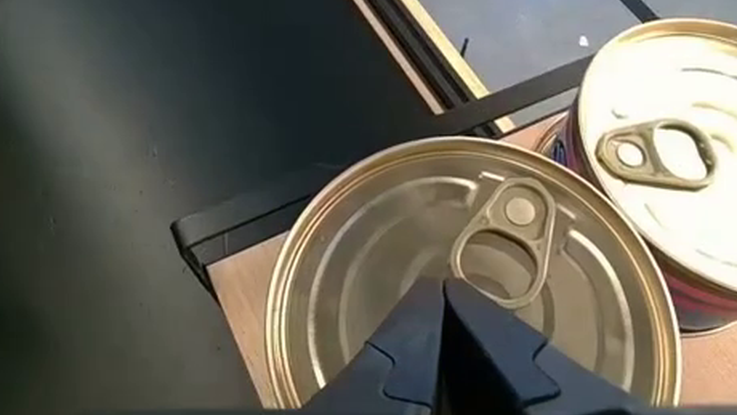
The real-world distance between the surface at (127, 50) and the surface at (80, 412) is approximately 27.3 cm.
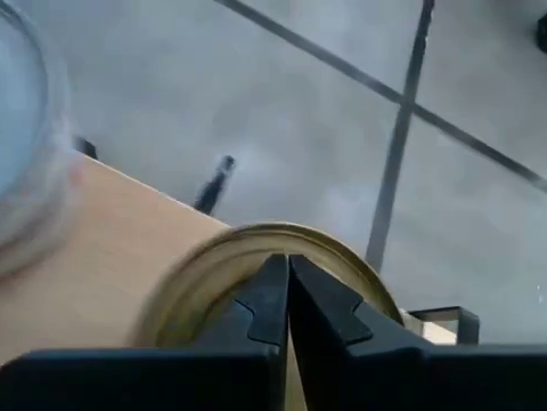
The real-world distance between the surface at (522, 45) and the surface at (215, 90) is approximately 204.6 cm.
